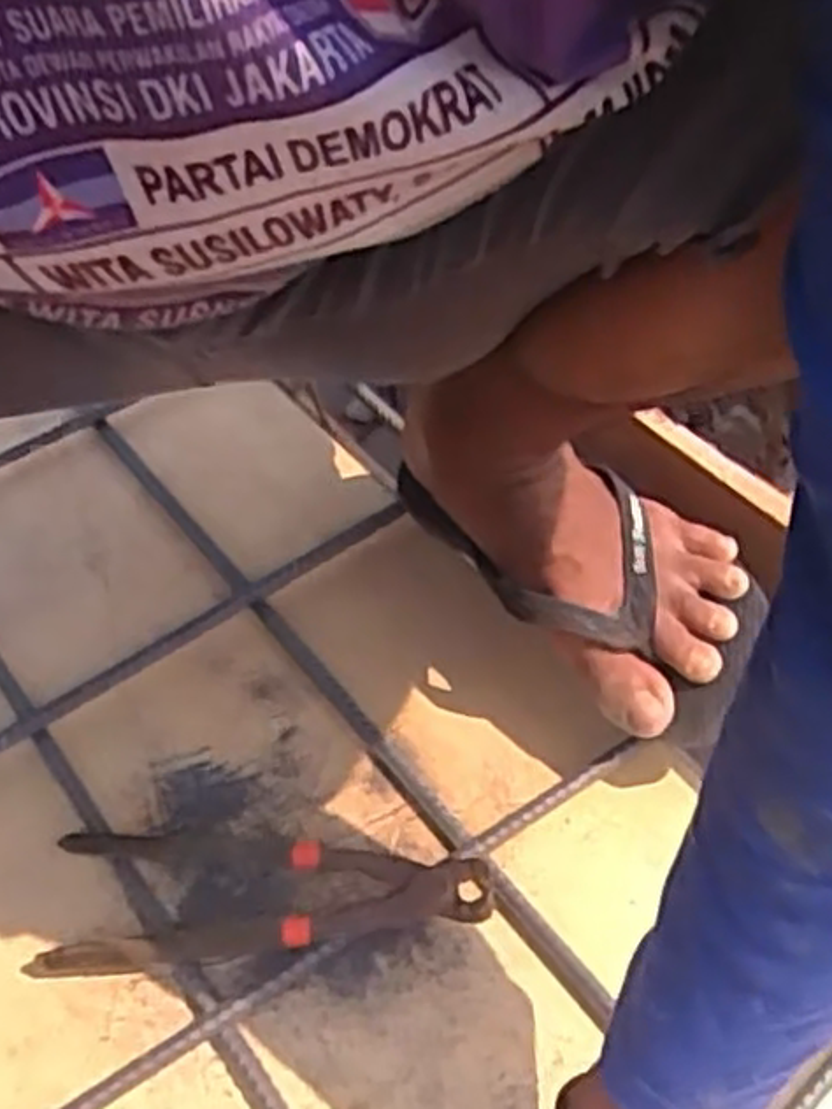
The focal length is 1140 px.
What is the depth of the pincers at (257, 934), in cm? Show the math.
Edge pixels: (23, 972), (493, 904)
Actual size ≈ 24.1 cm
Size in the image = √((493 - 23)² + (972 - 904)²) = 475 px
Depth = focal length × actual size / size in the image = 1140 × 24.1 / 475 = 57.8 cm
